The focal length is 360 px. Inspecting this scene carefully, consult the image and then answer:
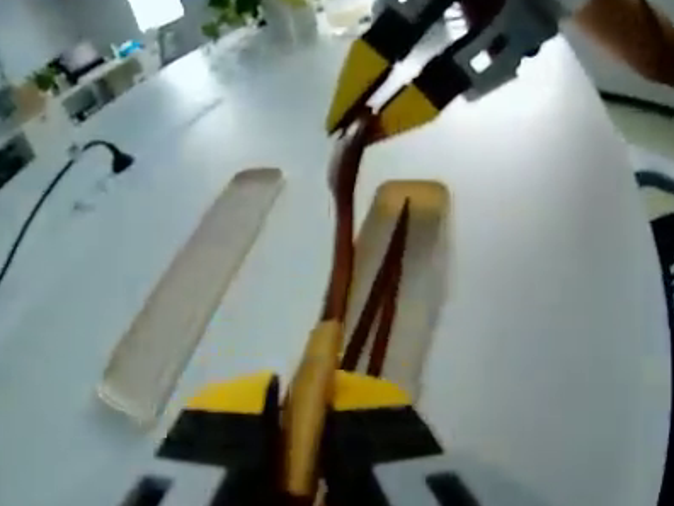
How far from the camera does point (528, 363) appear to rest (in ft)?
0.510

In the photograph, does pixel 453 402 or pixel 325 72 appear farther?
pixel 325 72

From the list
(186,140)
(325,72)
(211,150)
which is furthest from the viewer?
(325,72)

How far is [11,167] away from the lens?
2352mm

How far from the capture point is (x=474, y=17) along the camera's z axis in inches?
6.35

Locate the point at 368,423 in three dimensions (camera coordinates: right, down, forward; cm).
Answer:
(0.8, 4.0, 7.7)

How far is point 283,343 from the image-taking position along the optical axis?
0.645ft

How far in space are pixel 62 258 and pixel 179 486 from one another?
0.374 m

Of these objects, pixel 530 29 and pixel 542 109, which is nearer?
pixel 530 29

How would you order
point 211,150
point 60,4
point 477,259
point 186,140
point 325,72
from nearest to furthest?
1. point 477,259
2. point 211,150
3. point 186,140
4. point 325,72
5. point 60,4

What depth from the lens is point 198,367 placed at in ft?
0.633

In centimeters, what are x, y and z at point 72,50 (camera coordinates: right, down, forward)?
(-226.8, -170.4, 206.7)

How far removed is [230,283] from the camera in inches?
9.33

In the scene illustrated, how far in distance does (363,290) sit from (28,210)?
59.2cm

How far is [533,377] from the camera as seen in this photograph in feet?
0.492

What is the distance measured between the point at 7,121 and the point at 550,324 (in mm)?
3150

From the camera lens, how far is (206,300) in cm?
22.9

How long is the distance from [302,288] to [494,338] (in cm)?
11.9

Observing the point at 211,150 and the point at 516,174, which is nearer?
the point at 516,174

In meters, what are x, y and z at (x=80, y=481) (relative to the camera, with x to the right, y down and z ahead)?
(-0.144, 0.144, 0.138)

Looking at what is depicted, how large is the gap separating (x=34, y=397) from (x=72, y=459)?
0.245 ft

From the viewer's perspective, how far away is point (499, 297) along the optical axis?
187mm

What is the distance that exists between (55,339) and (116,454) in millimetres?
135
